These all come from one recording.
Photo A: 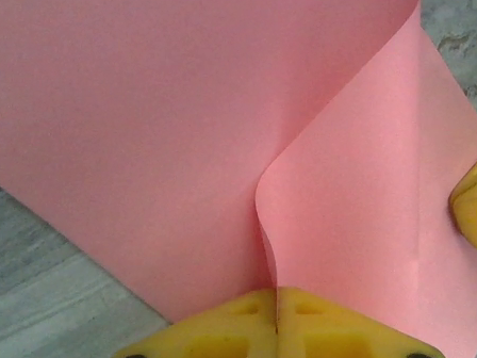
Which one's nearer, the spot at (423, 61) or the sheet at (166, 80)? sheet at (166, 80)
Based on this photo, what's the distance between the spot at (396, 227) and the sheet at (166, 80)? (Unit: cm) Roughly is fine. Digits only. 7
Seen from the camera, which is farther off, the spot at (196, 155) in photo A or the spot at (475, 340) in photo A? spot at (475, 340) in photo A
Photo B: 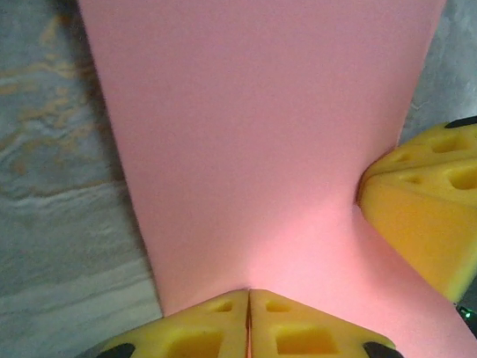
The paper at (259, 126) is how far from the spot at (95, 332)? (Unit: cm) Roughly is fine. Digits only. 5
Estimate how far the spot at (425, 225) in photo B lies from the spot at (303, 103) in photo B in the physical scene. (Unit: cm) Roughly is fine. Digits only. 5
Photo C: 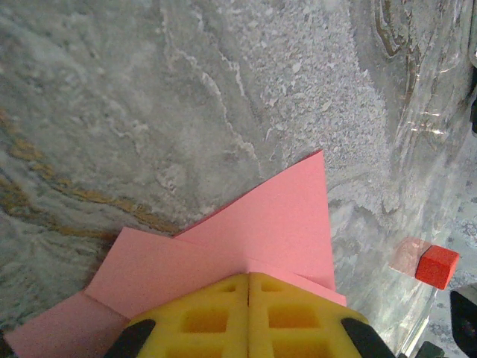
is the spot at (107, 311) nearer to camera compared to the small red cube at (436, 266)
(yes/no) Yes.
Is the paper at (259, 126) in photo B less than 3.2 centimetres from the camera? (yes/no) No.
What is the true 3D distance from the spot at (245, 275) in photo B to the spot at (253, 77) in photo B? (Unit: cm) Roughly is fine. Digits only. 5
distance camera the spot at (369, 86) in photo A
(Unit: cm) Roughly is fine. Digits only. 10
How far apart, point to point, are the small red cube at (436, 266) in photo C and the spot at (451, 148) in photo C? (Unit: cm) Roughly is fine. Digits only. 13
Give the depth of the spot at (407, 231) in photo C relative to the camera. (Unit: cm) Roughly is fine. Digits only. 25
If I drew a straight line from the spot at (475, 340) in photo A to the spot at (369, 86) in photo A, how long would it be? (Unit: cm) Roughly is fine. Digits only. 9
